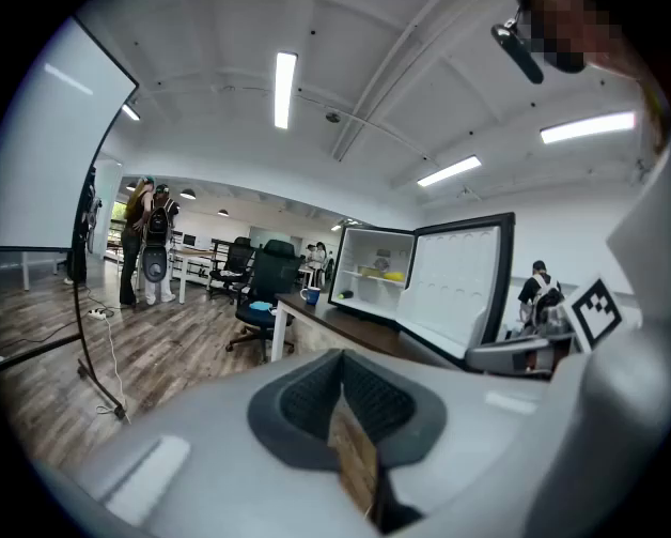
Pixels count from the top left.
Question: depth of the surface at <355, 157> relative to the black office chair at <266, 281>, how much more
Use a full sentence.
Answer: Depth-wise, the surface at <355, 157> exceeds the black office chair at <266, 281> by 5.2 ft.

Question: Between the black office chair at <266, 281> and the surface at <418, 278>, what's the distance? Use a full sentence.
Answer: distance from the black office chair at <266, 281> to the surface at <418, 278> is roughly 5.0 ft

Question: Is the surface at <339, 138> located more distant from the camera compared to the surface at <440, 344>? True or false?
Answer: true

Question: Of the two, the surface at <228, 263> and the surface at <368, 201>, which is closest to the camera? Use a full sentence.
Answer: In this photo, of the surface at <228, 263> and the surface at <368, 201>, the one closer to the camera is the surface at <228, 263>.

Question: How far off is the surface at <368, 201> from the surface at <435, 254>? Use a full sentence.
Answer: The surface at <435, 254> and the surface at <368, 201> sit about 12.0 ft from each other.

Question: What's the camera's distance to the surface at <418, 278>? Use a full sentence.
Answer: The distance from the camera to the surface at <418, 278> is 2.1 ft.

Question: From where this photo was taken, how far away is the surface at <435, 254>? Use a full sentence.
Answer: The depth of the surface at <435, 254> is 1.8 ft.

